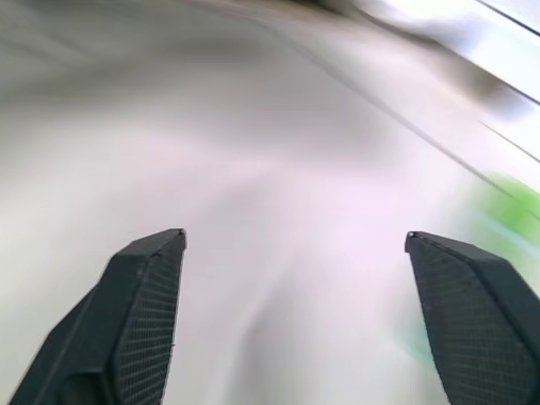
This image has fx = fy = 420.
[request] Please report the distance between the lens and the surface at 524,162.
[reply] ~10.2 inches
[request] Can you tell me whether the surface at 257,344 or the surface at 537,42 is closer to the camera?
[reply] the surface at 257,344
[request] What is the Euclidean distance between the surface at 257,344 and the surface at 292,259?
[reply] ~1.5 inches
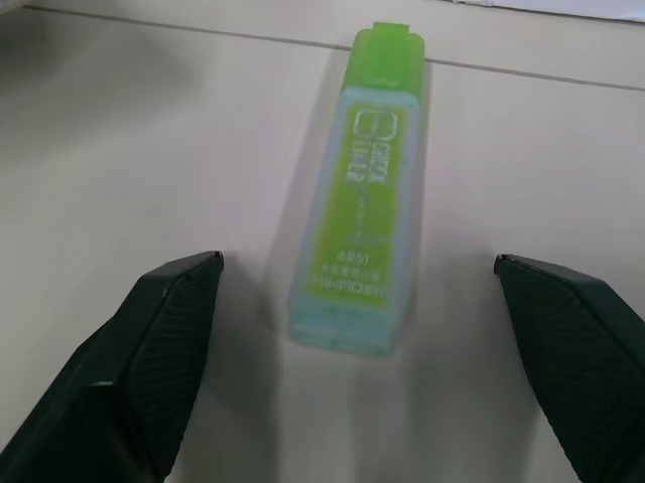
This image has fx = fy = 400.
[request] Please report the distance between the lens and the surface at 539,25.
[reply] ~6.6 inches
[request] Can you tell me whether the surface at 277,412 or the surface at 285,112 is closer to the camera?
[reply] the surface at 277,412
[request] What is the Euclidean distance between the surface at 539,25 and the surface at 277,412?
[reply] ~7.2 inches
